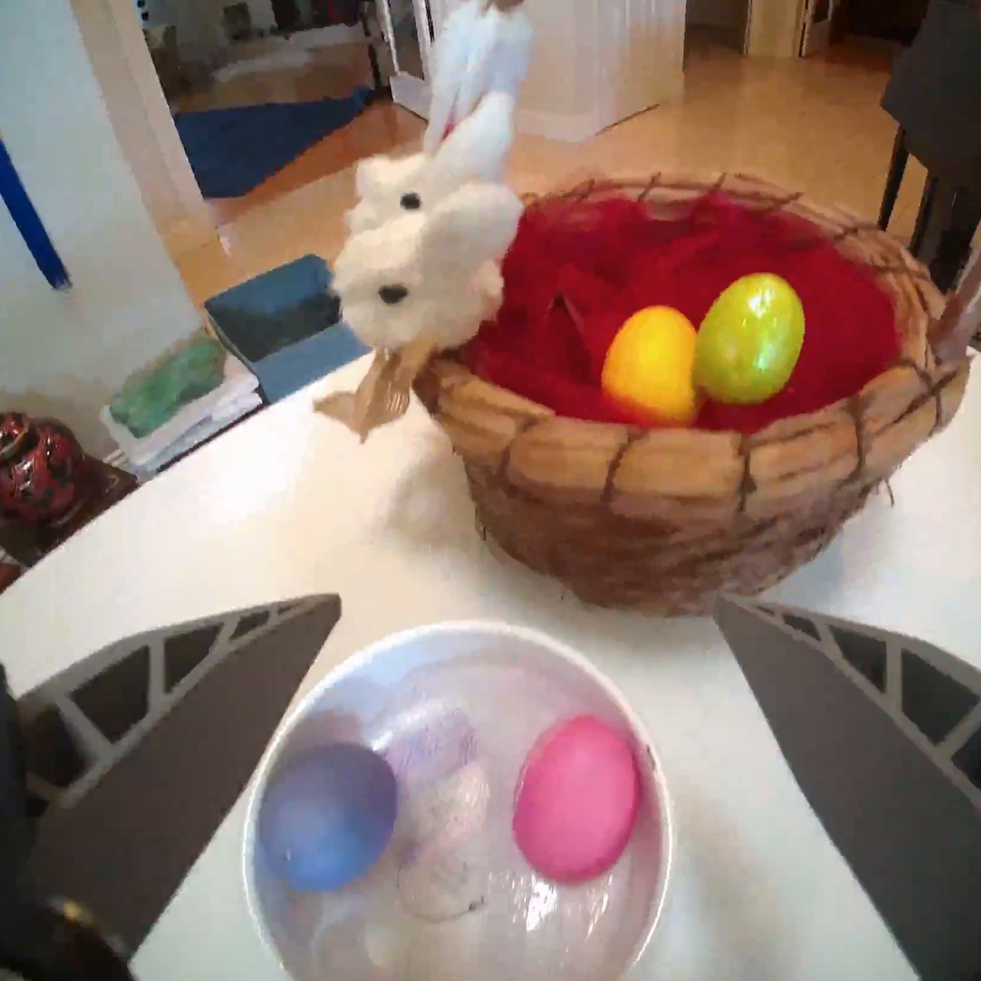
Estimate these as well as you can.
Would a rightward swipe starting at the yellow egg located at (651, 367), as seen by the camera, head toward the purple egg located at (327, 817)? -> No.
Moving a pointer leftward across the image, is the purple egg located at (327, 817) reached after the yellow egg located at (651, 367)? -> Yes.
Imagine wiping the image blank with a sideways stroke beginning at the right border. Does the green egg located at (750, 338) vanish ahead of the centre point? -> Yes.
If the pink egg located at (576, 797) were pushed sideways until it fit snugly against the green egg located at (750, 338), which way would it travel in the photo, right or left? -> Right.
If the items were listed from top to bottom as they appear in the image, would the purple egg located at (327, 817) come before the green egg located at (750, 338)? -> No.
